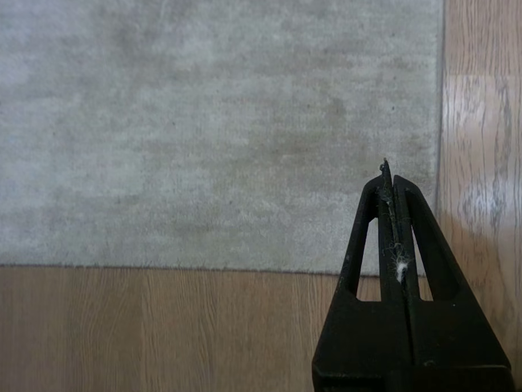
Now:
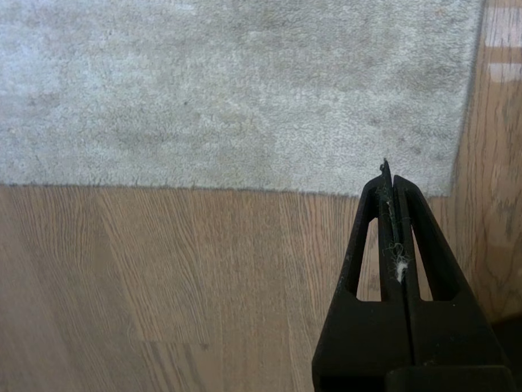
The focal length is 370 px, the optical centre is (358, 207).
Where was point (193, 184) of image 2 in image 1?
[225, 266]
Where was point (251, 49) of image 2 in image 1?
[283, 166]
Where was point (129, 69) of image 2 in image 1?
[195, 178]
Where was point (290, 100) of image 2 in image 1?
[307, 200]
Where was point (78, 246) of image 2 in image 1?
[113, 324]
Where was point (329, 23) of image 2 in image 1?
[337, 150]
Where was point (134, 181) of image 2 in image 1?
[177, 262]
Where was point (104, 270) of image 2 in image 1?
[129, 349]
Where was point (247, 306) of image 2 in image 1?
[253, 387]
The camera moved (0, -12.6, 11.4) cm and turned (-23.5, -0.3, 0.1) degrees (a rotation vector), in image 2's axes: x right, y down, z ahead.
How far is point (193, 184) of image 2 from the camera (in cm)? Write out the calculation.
Same point in image 1: (225, 266)
Lens distortion: small
Corrected for the turn = (225, 266) rotated by (23.5, 0.3, -0.1) degrees = (225, 112)
Shift in y = 112 − 184 = -72 px
Pixels from centre = 112 − 207 = -95 px
Depth = (focal length × move down − pixels from centre × move ahead) ÷ shift = (370 × (-12.6) − (-95) × 11.4) ÷ (-72) = (-4662 − (-1083)) ÷ (-72) = -3579 ÷ (-72) = 49.7 cm
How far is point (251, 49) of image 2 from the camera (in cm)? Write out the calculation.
Same point in image 1: (283, 166)
Lens distortion: small
Corrected for the turn = (283, 166) rotated by (23.5, 0.3, -0.1) degrees = (274, -5)
Shift in y = -5 − 49 = -54 px
Pixels from centre = -5 − 207 = -212 px
Depth = (focal length × move down − pixels from centre × move ahead) ÷ shift = (370 × (-12.6) − (-212) × 11.4) ÷ (-54) = (-4662 − (-2416.8)) ÷ (-54) = -2245.2 ÷ (-54) = 41.6 cm
